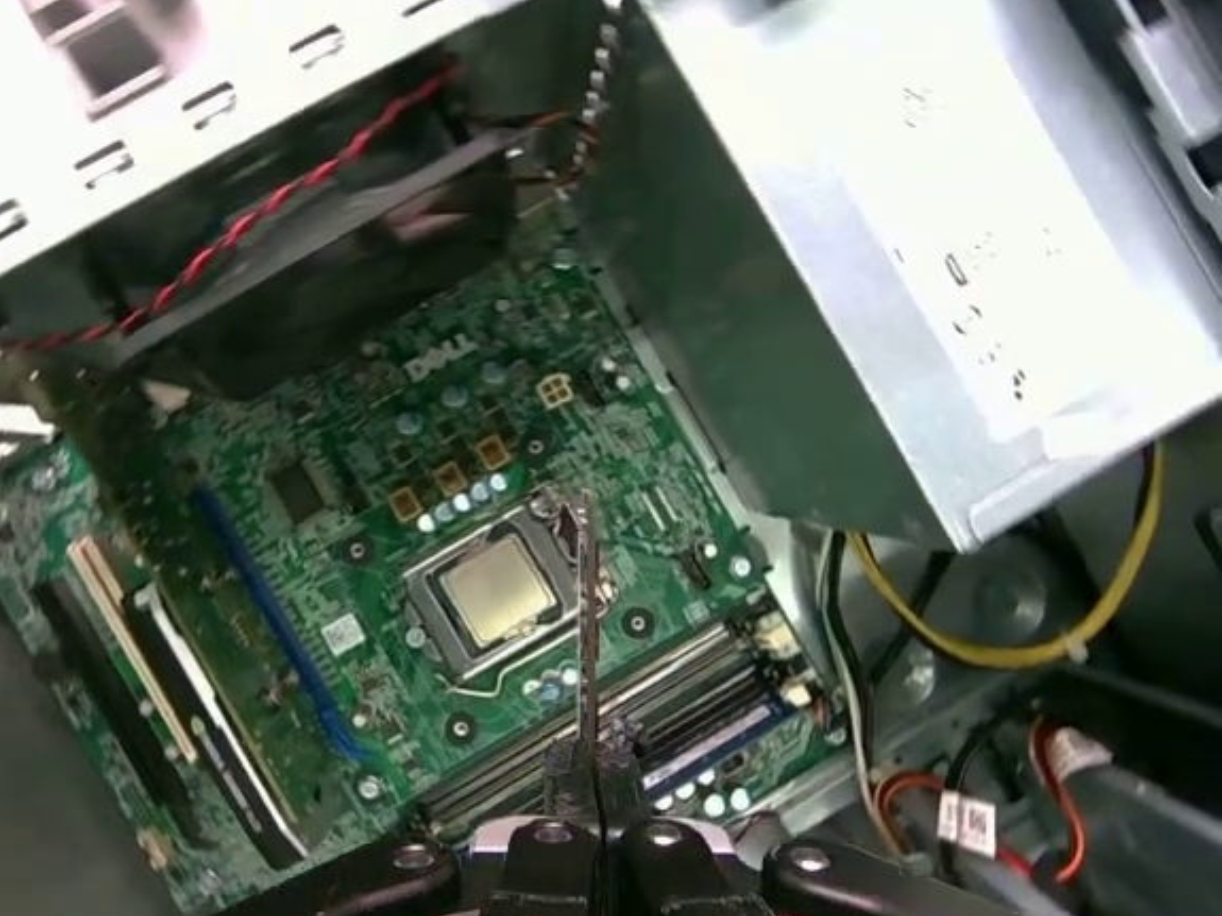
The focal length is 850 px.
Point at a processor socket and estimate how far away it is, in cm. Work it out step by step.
Pixel: (491, 596)
Endpoints: (426, 626), (563, 558)
Span in pixels = sqrt((563 - 426)^2 + (626 - 558)^2) = 153 px
Real span: about 5.5 cm
Distance = focal length * real span / span in pixels = 850 * 5.5 / 153 = 30.6 cm
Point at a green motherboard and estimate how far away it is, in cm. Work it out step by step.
Pixel: (313, 579)
Endpoints: (62, 699), (714, 493)
Span in pixels = sqrt((714 - 62)^2 + (699 - 493)^2) = 684 px
Real span: about 24.8 cm
Distance = focal length * real span / span in pixels = 850 * 24.8 / 684 = 30.8 cm
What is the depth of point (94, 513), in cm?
30.3
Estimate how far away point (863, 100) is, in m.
0.17
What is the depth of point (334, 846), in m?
0.30
